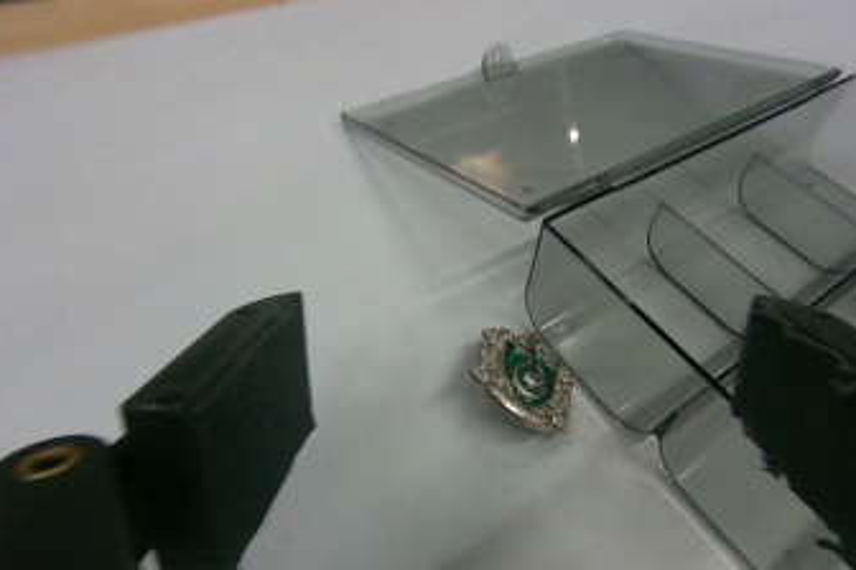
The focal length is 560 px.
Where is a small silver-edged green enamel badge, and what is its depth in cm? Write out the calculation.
Pixel: (526, 377)
Endpoints: (484, 330), (567, 427)
Apparent size = sqrt((567 - 484)**2 + (427 - 330)**2) = 128 px
True size ~ 3.8 cm
Distance from the camera = focal length * true size / apparent size = 560 * 3.8 / 128 = 16.6 cm
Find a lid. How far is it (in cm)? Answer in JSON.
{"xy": [549, 128], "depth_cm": 25.9}
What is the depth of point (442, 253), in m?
0.20
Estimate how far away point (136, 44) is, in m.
0.27
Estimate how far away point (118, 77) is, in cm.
24.8
